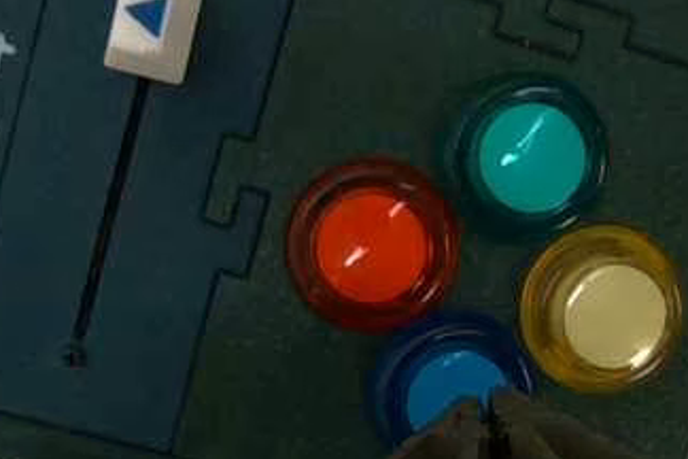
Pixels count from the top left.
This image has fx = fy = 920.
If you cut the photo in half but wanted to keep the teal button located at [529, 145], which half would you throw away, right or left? Left.
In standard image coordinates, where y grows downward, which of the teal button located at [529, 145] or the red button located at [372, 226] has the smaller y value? The teal button.
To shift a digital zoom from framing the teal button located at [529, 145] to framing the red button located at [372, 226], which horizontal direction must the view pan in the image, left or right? Left.
